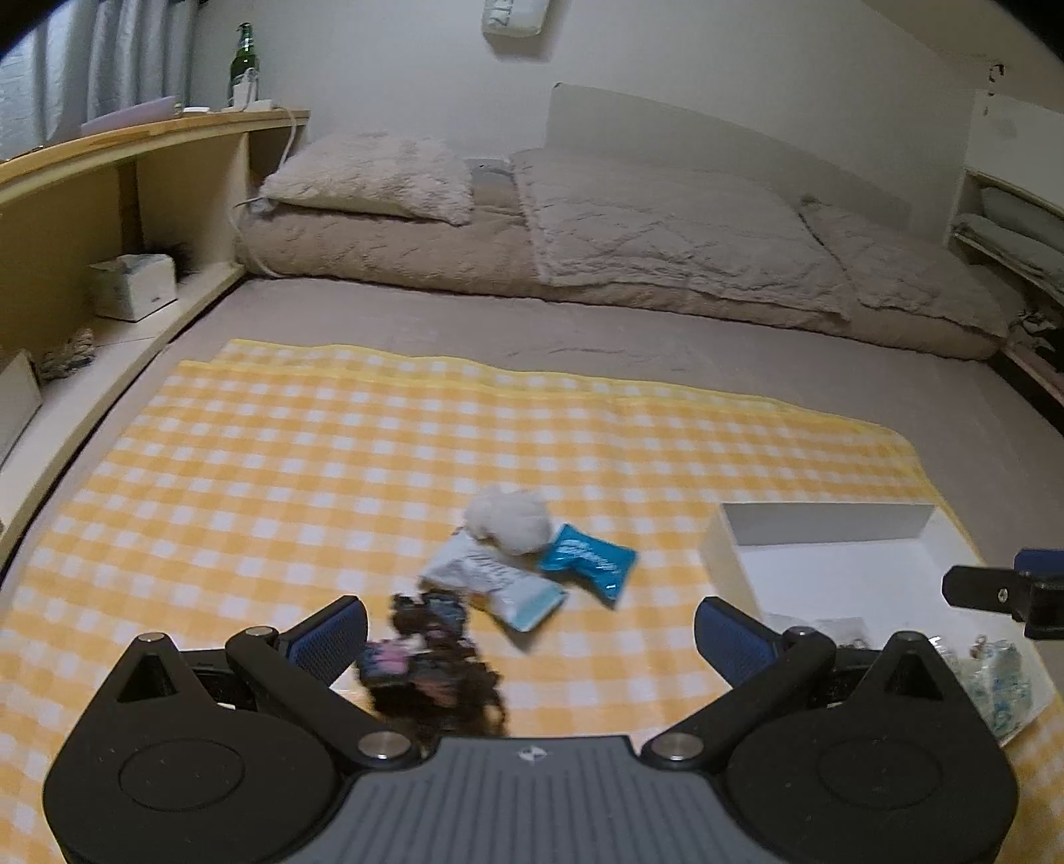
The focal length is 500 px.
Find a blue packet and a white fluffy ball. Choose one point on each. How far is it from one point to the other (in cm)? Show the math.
Blue packet: pixel (588, 554), depth: about 37.7 cm
White fluffy ball: pixel (508, 519), depth: about 36.6 cm
Difference in the image plane: about 6.7 cm
Depth difference = 37.7 - 36.6 = 1.1 cm
Distance = sqrt(difference in the image plane^2 + depth difference^2) = sqrt(6.7^2 + 1.1^2) = 6.8 cm
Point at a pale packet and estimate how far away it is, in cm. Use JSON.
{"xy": [493, 584], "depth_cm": 33.0}
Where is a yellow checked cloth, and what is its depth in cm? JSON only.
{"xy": [333, 466], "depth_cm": 42.1}
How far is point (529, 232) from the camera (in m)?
0.806
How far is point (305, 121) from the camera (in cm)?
83.3
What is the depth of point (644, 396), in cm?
59.2
